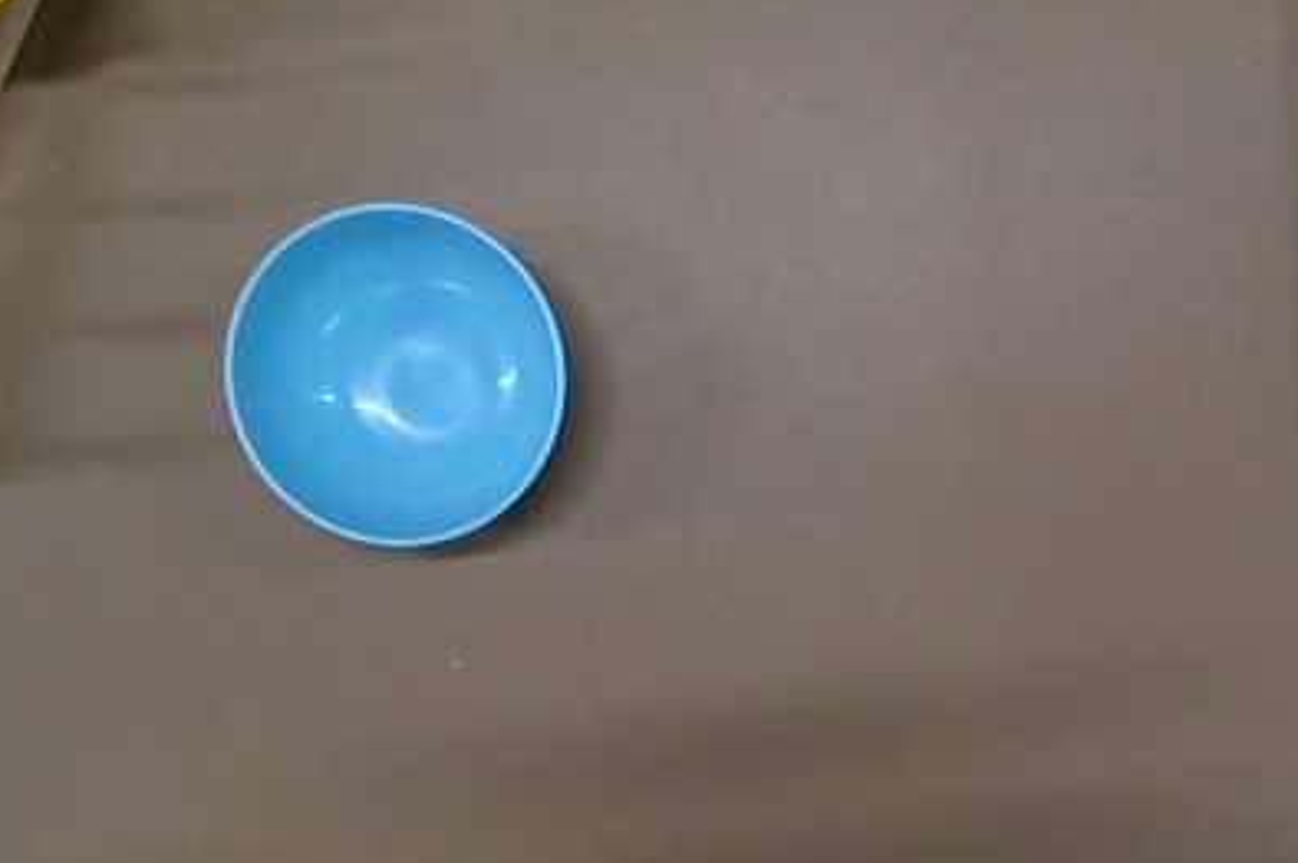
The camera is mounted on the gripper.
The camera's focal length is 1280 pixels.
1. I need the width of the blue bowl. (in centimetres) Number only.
13.2
